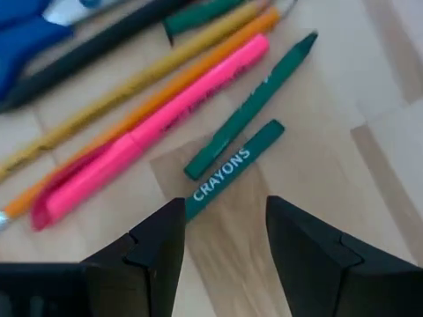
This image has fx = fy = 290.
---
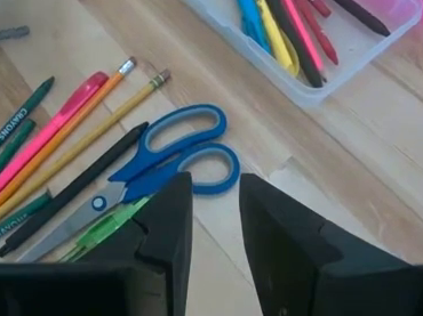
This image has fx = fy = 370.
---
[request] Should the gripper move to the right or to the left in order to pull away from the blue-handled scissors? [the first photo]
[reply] right
